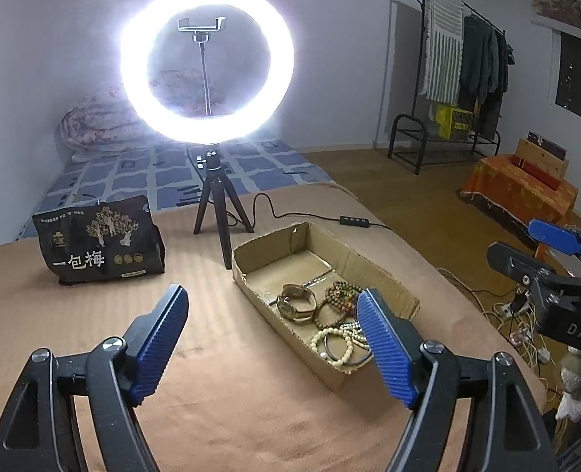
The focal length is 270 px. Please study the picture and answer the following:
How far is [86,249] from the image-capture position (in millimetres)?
373

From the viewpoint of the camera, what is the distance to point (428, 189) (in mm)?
1602

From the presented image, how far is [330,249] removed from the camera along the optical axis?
477 mm

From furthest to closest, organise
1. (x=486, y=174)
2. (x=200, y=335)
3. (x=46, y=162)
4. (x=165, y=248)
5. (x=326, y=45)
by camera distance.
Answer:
(x=326, y=45)
(x=486, y=174)
(x=46, y=162)
(x=165, y=248)
(x=200, y=335)

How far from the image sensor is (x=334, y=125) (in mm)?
1919

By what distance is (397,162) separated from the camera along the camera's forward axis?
1958 millimetres

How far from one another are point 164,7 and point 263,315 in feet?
1.546

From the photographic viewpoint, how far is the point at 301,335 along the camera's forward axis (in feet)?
1.209

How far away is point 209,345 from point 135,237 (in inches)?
8.44

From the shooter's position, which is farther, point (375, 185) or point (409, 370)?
point (375, 185)

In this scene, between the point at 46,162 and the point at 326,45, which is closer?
the point at 46,162

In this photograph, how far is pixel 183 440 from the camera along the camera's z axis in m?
0.229

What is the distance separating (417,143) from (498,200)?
1212mm

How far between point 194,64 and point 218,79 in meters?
0.194

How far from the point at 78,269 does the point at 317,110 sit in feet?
5.904

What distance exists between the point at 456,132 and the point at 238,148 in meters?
1.844

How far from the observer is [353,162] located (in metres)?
1.872

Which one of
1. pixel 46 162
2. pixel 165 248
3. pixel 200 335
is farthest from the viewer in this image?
pixel 46 162

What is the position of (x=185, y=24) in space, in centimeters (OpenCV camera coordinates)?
(-14.5, -30.2, 28.0)

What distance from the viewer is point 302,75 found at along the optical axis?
5.209ft

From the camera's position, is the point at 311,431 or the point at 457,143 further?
the point at 457,143

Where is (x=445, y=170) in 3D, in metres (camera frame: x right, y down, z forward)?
(1.266, -0.503, 1.916)

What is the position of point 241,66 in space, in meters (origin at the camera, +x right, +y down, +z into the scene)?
(-0.283, -1.016, 1.393)
